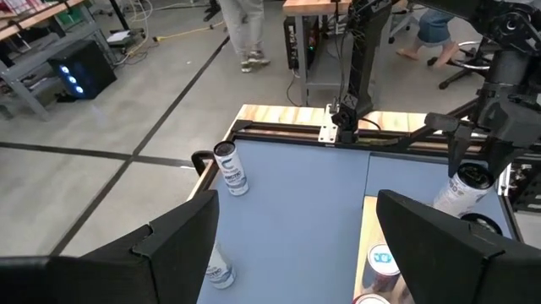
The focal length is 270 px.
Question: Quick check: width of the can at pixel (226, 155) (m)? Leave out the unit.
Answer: 0.052

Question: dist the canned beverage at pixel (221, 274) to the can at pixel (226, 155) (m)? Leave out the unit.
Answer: 0.256

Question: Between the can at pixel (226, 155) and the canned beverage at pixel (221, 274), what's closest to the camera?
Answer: canned beverage

